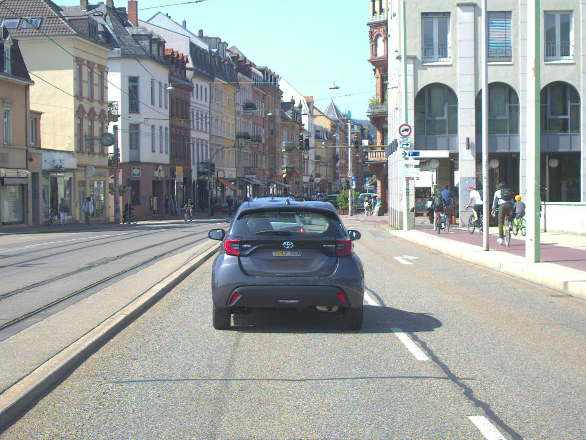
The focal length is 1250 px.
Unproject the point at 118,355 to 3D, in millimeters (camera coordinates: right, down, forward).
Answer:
(-1687, 1292, 12092)

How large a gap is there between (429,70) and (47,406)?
50.9m

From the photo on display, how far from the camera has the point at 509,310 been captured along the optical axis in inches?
692

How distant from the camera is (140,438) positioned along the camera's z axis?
797 cm

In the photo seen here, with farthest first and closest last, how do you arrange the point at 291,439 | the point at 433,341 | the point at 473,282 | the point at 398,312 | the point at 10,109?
the point at 10,109, the point at 473,282, the point at 398,312, the point at 433,341, the point at 291,439

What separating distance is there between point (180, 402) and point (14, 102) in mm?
60524

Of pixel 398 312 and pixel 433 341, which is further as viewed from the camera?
pixel 398 312

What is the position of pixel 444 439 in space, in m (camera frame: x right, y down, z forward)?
(0.97, 1.39, 8.04)

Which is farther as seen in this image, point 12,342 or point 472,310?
point 472,310

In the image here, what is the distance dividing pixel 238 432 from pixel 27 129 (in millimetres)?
63698

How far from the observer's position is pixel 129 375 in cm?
1091

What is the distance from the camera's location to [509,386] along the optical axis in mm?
10392

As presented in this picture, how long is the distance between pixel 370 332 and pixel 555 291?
7.85 m

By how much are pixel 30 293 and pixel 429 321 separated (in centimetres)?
695

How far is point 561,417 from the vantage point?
8.94 metres

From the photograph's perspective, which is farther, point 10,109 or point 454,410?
point 10,109

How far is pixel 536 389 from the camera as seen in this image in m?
10.2

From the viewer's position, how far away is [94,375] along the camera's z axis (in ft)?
35.3

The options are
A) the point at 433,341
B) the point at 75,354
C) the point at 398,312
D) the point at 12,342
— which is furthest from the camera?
the point at 398,312

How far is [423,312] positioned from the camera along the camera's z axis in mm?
17043

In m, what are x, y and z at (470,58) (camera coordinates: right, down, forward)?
(8.28, -7.49, 58.64)

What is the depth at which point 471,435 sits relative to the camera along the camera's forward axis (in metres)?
8.14

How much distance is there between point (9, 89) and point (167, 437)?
202ft
